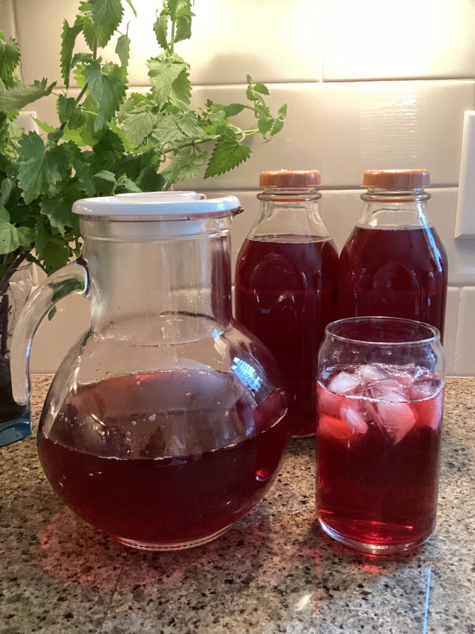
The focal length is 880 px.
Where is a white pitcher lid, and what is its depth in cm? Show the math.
Location: (154, 204)
Edges: (73, 207), (240, 203)
Size in the image = sqrt((240 - 73)**2 + (207 - 203)**2) = 167 px
Physical size ~ 9.8 cm
Depth = focal length * physical size / size in the image = 880 * 9.8 / 167 = 51.6 cm
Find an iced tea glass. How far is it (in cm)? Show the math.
Location: (379, 433)
Edges: (375, 553), (381, 317)
Size in the image = sqrt((381 - 375)**2 + (553 - 317)**2) = 236 px
Physical size ~ 14.9 cm
Depth = focal length * physical size / size in the image = 880 * 14.9 / 236 = 55.6 cm
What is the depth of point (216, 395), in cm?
55.3
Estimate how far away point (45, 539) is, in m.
0.58
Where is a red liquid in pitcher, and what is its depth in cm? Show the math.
Location: (161, 431)
Edges: (42, 464), (285, 444)
Size in the image = sqrt((285 - 42)**2 + (464 - 444)**2) = 244 px
Physical size ~ 14.9 cm
Depth = focal length * physical size / size in the image = 880 * 14.9 / 244 = 53.7 cm
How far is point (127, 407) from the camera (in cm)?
54.8
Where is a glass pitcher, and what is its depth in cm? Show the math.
Location: (156, 377)
Edges: (141, 194), (169, 550)
Size in the image = sqrt((169 - 141)**2 + (550 - 194)**2) = 357 px
Physical size ~ 22.2 cm
Depth = focal length * physical size / size in the image = 880 * 22.2 / 357 = 54.7 cm
